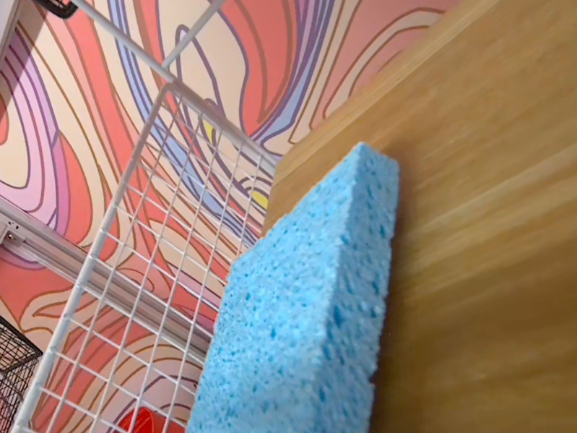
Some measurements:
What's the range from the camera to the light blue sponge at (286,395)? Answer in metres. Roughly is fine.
It's roughly 0.12 metres from the lens.
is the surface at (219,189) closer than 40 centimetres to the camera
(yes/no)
no
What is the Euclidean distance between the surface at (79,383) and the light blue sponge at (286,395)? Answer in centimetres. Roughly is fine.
approx 58 centimetres
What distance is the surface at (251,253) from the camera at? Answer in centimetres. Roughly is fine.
19 centimetres.
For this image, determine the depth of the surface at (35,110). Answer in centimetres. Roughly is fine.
Roughly 52 centimetres from the viewpoint.
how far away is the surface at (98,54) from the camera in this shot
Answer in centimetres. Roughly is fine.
That's 47 centimetres.
